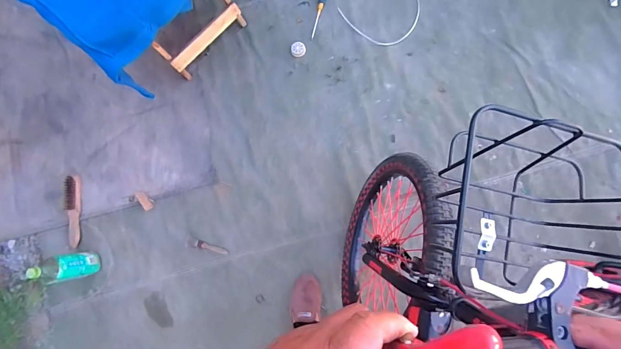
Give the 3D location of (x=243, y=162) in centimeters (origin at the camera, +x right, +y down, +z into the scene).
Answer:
(-23.2, -4.1, 114.8)

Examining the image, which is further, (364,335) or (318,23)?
(318,23)

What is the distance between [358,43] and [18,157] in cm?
128.3

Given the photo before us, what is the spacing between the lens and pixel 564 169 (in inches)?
40.29

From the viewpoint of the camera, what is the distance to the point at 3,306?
1146 mm

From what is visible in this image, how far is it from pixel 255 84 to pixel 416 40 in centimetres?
57.3

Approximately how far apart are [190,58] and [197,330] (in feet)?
3.051

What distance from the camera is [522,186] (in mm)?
1046

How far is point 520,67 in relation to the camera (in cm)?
108.0

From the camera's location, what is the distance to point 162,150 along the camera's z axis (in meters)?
1.177

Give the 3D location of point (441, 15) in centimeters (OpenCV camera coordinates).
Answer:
(43.9, -53.4, 110.6)

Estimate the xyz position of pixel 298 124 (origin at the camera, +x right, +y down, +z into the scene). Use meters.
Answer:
(-0.042, -0.172, 1.131)

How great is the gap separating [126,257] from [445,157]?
115.4 cm

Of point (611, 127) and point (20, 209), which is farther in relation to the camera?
point (20, 209)

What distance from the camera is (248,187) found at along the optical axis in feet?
3.746

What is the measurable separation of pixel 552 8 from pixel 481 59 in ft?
0.926

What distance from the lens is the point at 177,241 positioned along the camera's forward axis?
115.1 cm

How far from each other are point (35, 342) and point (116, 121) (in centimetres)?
83.6

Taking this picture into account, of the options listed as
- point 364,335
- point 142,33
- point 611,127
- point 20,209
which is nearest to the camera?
point 364,335

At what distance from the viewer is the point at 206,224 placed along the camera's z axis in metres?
1.146

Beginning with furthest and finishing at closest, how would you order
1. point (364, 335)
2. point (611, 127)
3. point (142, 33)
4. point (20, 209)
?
point (20, 209) > point (611, 127) > point (142, 33) > point (364, 335)

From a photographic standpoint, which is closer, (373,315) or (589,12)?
(373,315)

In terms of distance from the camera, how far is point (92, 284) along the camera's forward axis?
116.5cm
